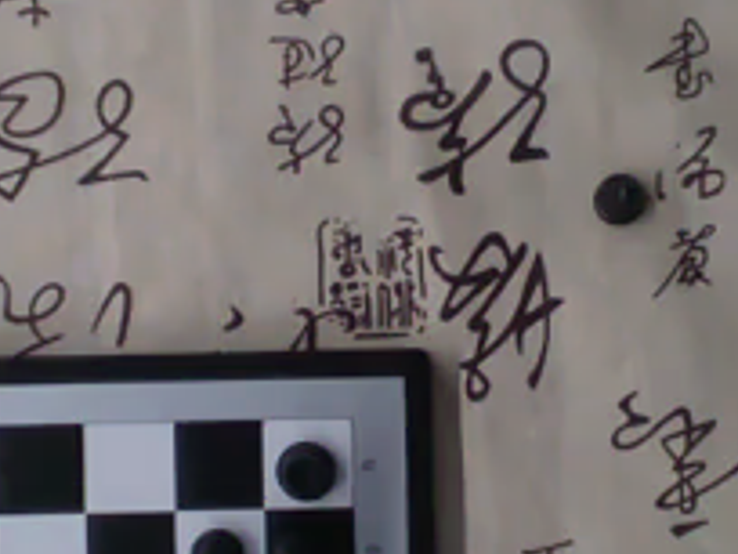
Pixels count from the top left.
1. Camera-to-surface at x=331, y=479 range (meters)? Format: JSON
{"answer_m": 0.405}
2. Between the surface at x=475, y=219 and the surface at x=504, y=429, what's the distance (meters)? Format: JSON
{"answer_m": 0.055}
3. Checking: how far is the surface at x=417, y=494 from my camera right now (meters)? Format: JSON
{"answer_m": 0.411}
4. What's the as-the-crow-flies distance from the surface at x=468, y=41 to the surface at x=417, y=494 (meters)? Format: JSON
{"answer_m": 0.118}
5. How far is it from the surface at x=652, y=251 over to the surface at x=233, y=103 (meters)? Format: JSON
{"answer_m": 0.116}
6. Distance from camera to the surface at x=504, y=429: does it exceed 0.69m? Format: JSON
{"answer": false}
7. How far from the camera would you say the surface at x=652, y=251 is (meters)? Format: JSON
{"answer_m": 0.424}
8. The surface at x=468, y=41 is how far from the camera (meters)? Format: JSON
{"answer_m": 0.427}
